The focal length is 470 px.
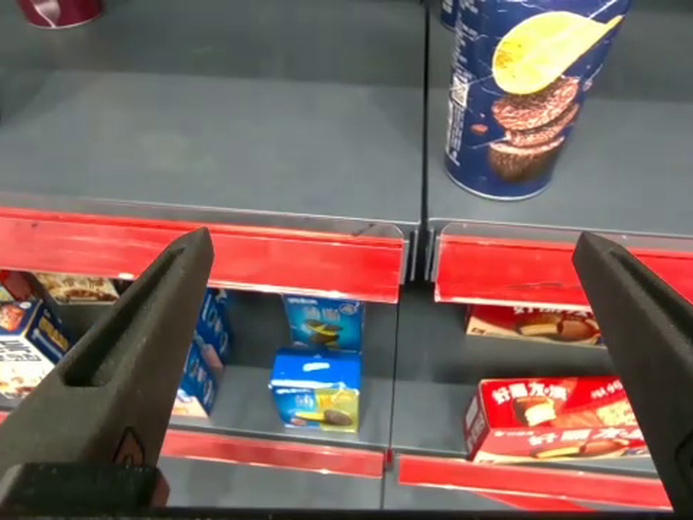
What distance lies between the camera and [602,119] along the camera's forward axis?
0.321m

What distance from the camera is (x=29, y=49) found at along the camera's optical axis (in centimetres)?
40.5

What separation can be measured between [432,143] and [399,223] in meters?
0.075

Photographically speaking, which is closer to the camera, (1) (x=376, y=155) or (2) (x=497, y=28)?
(2) (x=497, y=28)

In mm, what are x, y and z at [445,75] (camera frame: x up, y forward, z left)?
(141, 363, -77)

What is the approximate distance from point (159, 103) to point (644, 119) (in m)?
0.342

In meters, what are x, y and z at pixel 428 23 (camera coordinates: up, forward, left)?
(0.208, 0.417, -0.072)

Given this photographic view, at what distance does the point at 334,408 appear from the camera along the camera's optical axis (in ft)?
1.779

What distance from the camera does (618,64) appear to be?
0.363 m

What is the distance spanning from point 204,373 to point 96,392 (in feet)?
1.784

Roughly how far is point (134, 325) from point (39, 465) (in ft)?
0.106

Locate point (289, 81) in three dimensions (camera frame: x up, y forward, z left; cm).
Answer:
(13.5, 36.3, 4.2)

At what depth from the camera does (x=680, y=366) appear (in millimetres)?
82

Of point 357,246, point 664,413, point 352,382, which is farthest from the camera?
point 352,382

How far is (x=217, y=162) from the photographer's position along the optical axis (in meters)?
0.307

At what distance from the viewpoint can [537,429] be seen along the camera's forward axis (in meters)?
0.492

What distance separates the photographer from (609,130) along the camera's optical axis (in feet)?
1.027

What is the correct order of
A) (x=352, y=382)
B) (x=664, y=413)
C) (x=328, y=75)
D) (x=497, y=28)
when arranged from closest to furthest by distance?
(x=664, y=413), (x=497, y=28), (x=328, y=75), (x=352, y=382)

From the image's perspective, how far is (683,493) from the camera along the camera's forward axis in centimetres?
8.1

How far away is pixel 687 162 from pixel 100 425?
34.5 cm

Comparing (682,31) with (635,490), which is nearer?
(682,31)

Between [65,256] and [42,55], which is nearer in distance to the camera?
[65,256]
